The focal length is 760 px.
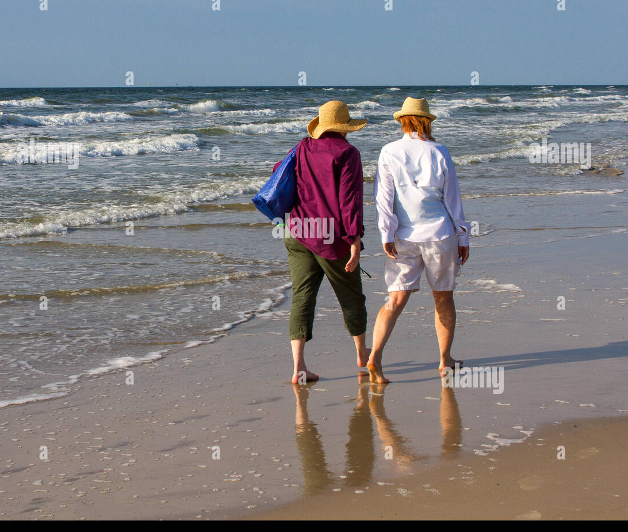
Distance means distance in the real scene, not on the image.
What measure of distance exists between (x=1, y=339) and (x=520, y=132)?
2470 centimetres

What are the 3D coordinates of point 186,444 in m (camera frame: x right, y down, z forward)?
(-0.62, 0.86, 3.69)

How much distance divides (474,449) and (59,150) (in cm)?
1906

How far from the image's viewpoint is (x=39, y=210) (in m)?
11.2

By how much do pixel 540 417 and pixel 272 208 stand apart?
1837 millimetres

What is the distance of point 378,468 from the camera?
340cm

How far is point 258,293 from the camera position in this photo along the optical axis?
6912 mm

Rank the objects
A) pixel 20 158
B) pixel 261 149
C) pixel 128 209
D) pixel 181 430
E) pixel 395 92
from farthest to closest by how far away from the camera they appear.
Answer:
pixel 395 92 → pixel 261 149 → pixel 20 158 → pixel 128 209 → pixel 181 430

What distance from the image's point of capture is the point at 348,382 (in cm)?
460

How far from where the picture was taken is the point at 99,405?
4252mm

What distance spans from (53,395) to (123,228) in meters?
6.07

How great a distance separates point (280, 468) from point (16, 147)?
18940mm

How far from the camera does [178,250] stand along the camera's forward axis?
8.84 meters

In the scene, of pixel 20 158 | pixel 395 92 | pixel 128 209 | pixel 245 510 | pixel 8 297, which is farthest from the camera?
pixel 395 92

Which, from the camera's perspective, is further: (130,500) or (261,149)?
(261,149)

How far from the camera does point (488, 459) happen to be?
3.45 m

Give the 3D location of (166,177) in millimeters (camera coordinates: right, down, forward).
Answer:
(-2993, -1791, 15444)

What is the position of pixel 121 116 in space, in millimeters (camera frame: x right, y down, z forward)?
(-8938, -6940, 35191)

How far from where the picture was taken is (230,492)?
3190 mm

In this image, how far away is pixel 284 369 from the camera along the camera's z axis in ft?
15.9

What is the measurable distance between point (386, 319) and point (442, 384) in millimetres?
499

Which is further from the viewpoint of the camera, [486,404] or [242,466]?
[486,404]

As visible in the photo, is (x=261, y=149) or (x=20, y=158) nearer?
(x=20, y=158)
